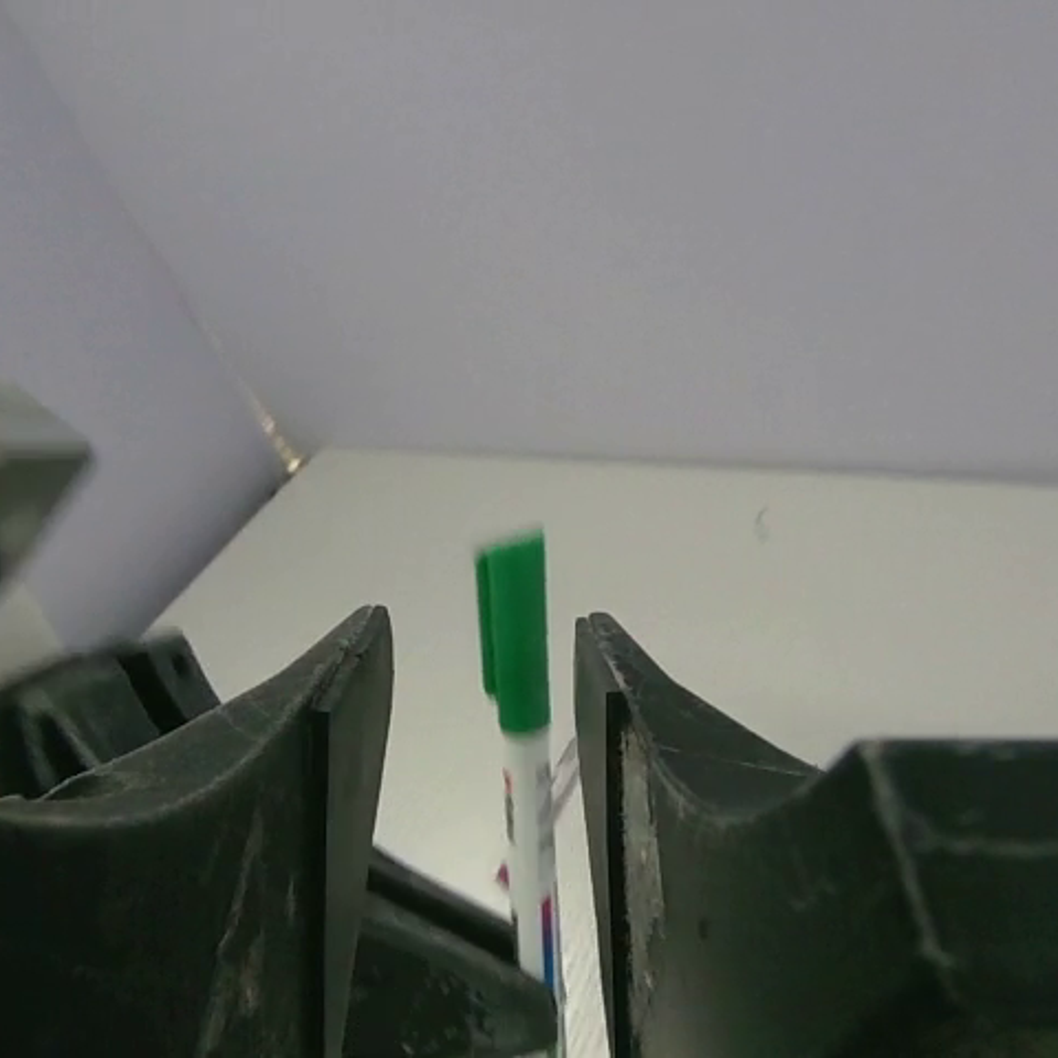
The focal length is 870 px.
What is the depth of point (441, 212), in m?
0.612
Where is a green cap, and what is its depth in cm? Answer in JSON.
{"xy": [512, 563], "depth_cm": 17.4}
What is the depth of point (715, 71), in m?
0.462
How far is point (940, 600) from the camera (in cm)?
50.0
